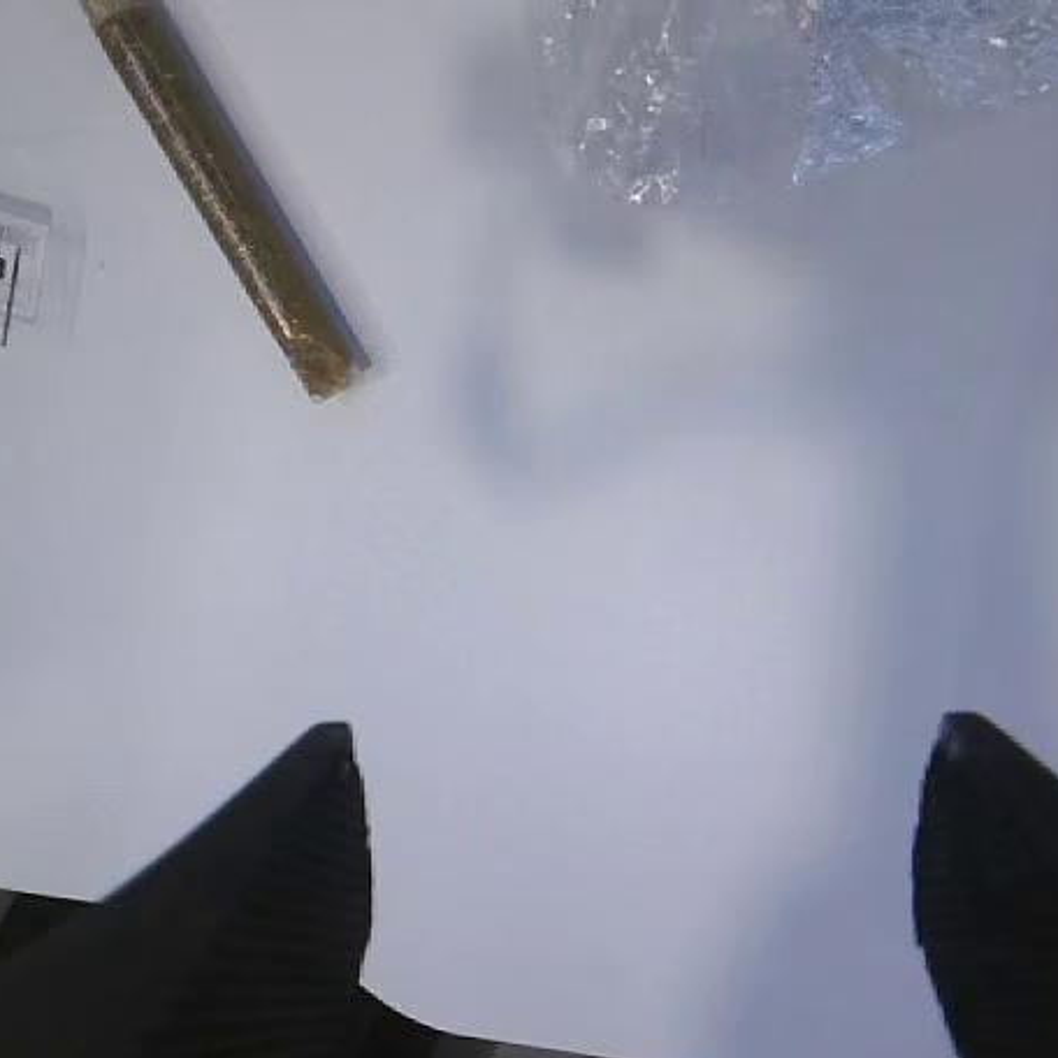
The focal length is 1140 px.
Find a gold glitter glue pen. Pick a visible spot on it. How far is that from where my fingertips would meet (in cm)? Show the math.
Where the fingertips would meet: at (634, 751), depth ≈ 12.1 cm
Gold glitter glue pen: at (196, 138), depth ≈ 27.1 cm
Forward = object depth - fingertip depth = 27.1 - 12.1 = 15.0 cm
Right of the fingertips ≈ -10.5 cm
Down from the fingertips ≈ -11.4 cm
Distance = sqrt(forward^2 + right^2 + down^2) = sqrt(15.0^2 + (-10.5)^2 + (-11.4)^2) = 21.6 cm
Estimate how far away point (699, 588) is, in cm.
29.6
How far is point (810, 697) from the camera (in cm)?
29.9
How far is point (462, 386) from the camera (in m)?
0.290
